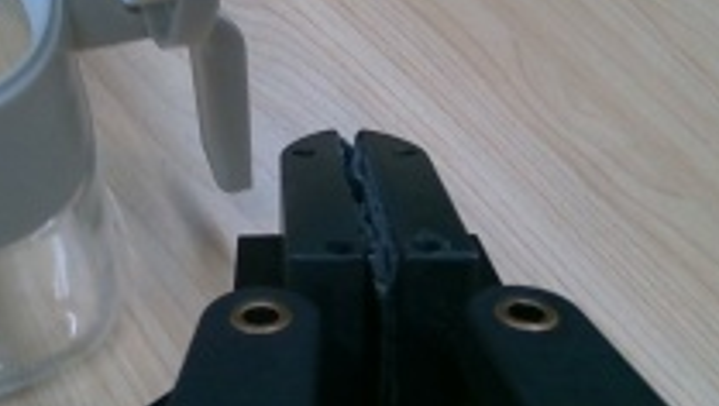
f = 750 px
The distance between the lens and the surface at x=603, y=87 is 0.268 m.
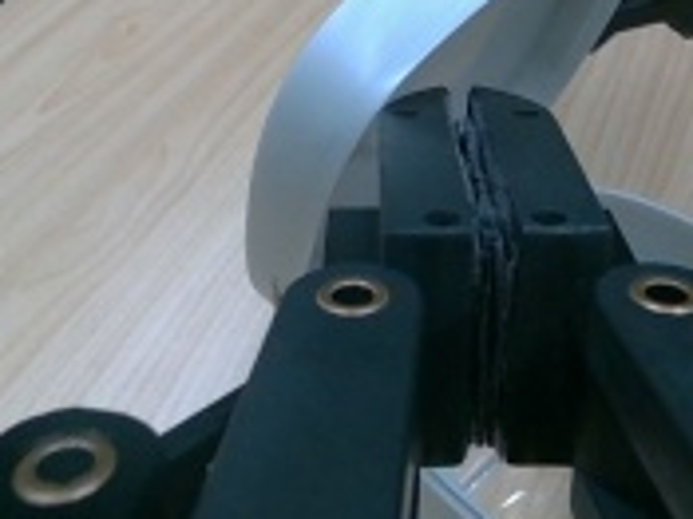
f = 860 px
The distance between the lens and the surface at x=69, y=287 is 0.299 m.
